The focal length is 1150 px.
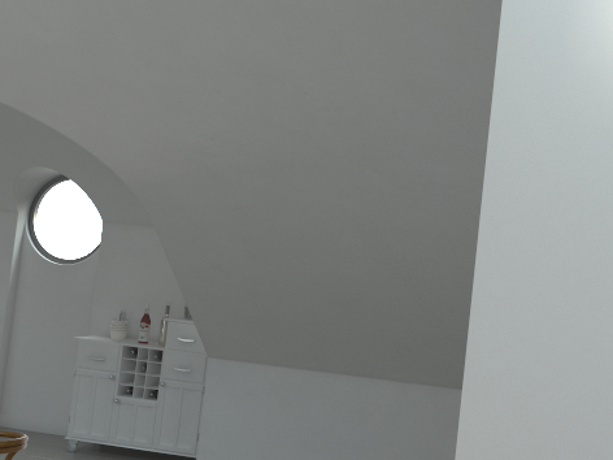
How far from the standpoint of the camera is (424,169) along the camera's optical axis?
665cm

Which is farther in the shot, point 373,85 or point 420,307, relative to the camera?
point 420,307

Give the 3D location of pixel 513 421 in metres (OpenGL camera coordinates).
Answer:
(0.60, -0.55, -3.30)

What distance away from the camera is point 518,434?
3.29m

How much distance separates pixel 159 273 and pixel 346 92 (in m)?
4.07

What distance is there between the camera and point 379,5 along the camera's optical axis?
227 inches

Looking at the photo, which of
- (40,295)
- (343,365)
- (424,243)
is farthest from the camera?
(40,295)

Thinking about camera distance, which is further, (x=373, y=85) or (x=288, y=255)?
(x=288, y=255)

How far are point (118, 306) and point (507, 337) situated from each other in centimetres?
707

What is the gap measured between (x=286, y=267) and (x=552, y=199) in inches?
180

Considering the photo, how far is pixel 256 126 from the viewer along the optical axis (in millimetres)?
6744

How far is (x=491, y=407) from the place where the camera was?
3322mm

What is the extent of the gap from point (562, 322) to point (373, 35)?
2.98 metres

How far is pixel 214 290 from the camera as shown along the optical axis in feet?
27.0

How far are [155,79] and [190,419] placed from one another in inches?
138

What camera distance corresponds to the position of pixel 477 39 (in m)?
5.77

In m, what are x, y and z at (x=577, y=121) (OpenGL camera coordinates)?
(0.79, 0.32, -3.29)

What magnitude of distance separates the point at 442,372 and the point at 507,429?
5.05 metres

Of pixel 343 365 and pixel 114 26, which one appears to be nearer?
pixel 114 26

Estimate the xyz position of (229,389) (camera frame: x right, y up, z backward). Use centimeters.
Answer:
(-58, -122, -895)

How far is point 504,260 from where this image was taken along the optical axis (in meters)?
3.33

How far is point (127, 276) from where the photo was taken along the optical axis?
10027mm

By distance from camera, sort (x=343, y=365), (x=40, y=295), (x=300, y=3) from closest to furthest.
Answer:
(x=300, y=3), (x=343, y=365), (x=40, y=295)
